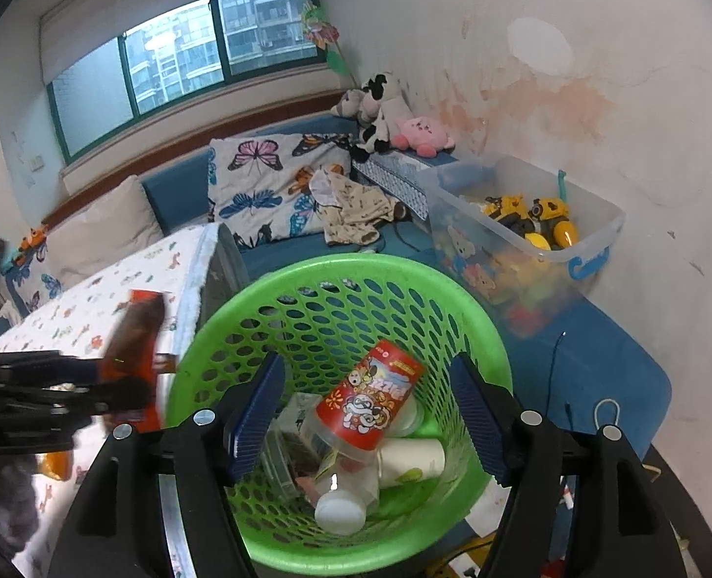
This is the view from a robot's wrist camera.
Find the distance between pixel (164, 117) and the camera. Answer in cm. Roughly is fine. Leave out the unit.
138
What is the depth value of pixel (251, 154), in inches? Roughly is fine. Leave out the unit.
41
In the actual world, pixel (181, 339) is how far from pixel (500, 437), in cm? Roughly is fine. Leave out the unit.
34
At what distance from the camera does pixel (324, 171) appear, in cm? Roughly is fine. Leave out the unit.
107
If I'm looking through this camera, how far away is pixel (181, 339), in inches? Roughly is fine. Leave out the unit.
12
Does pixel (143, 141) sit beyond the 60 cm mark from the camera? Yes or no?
Yes
